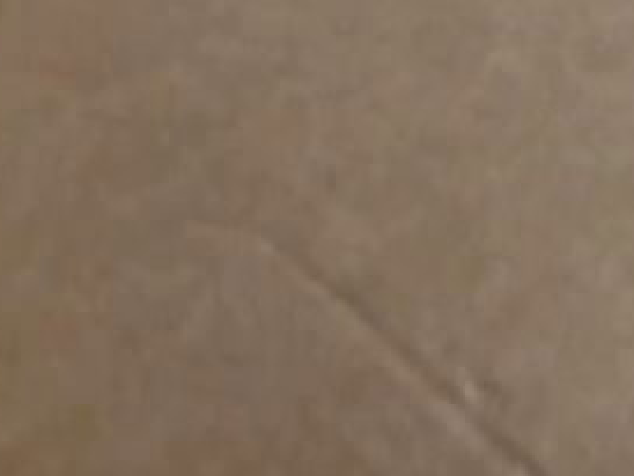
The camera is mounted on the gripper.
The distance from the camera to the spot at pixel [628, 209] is 14.1 cm.
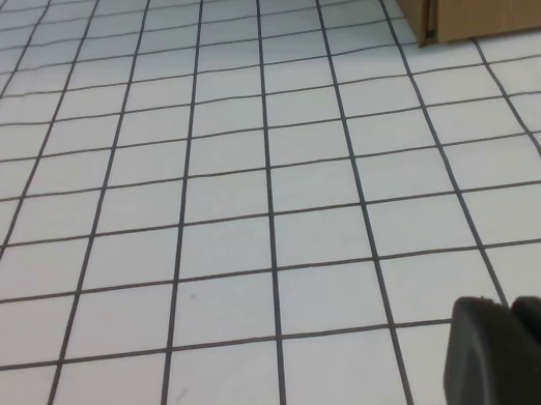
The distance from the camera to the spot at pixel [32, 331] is 28.3 cm.
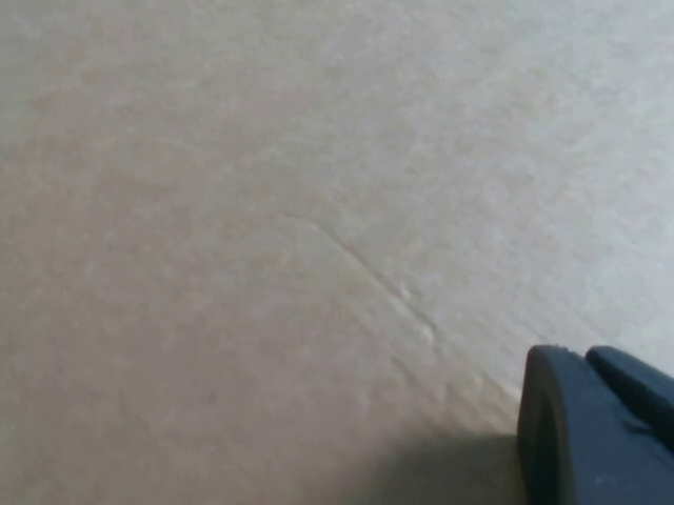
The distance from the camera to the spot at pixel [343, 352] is 12.2 cm.
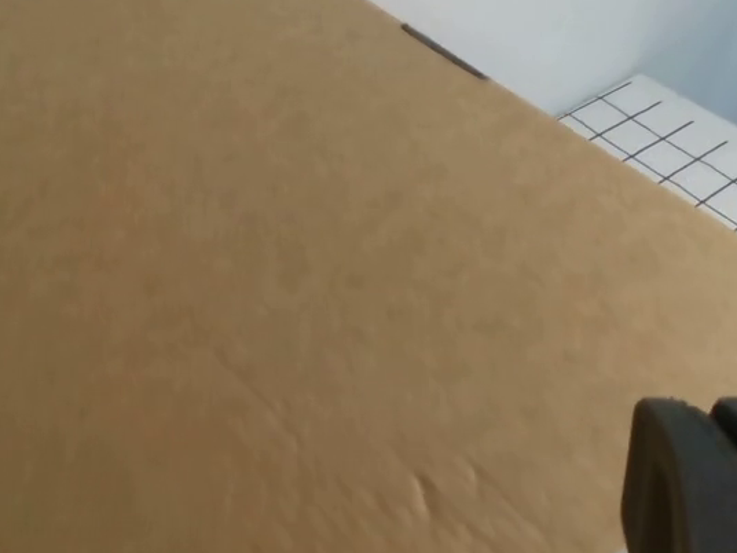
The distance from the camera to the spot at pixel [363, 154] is 28.2 cm.
